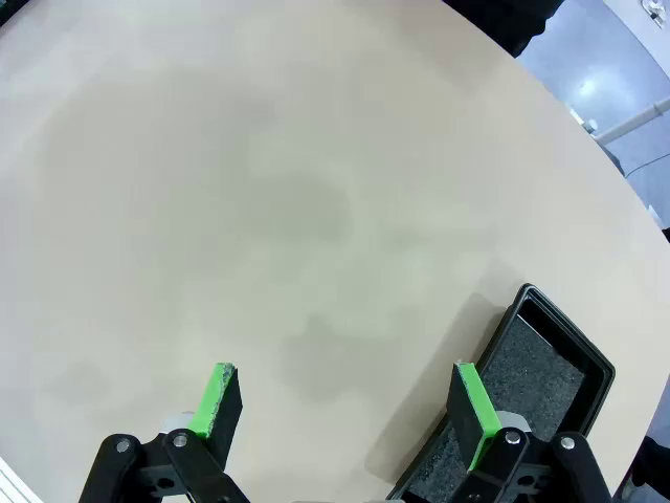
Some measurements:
Prompt: If you stretched a string from point 60,95 straight to the tabletop located at 262,158, how long would it be? In mm, please. Roughly is fine.
Response: ~196 millimeters

Prompt: If I'm looking through this camera, how far away is point 192,189? In mm, please. Roughly is fine.
Response: ~247 millimeters

Prompt: depth of the tabletop located at 262,158
In mm, please. Roughly is fine.
Response: ~259 millimeters

